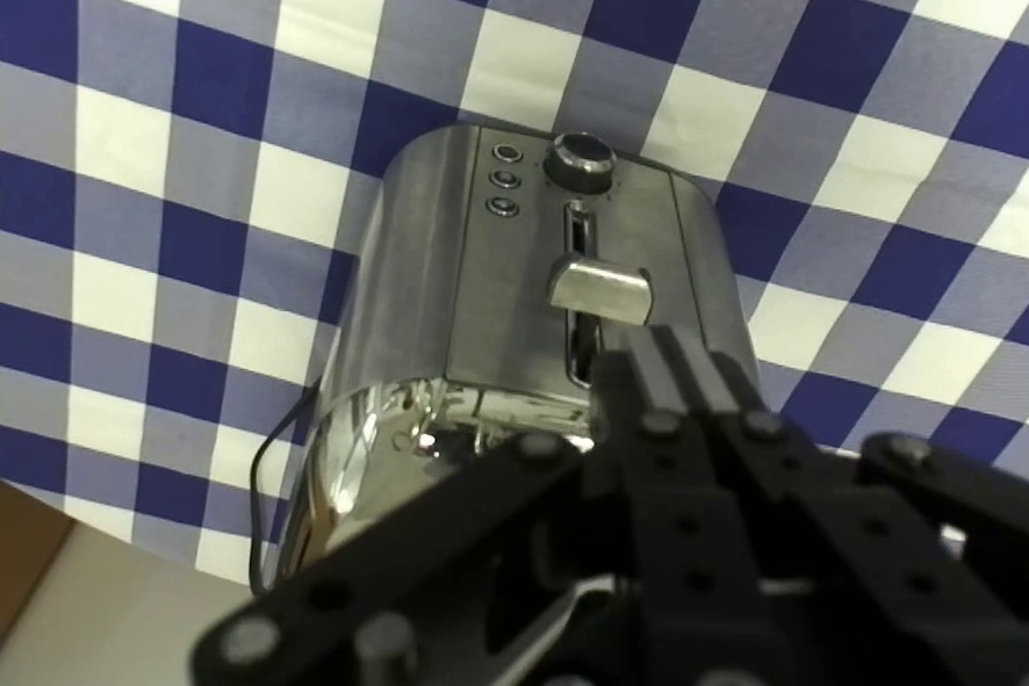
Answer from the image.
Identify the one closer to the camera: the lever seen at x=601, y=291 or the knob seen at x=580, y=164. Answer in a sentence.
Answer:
Looking at the lever seen at x=601, y=291 and the knob seen at x=580, y=164, the camera sits closer to the lever.
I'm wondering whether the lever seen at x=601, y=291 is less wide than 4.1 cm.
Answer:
yes
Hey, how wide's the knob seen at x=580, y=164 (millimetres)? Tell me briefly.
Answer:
Edge to edge, the knob seen at x=580, y=164 spans 26 mm.
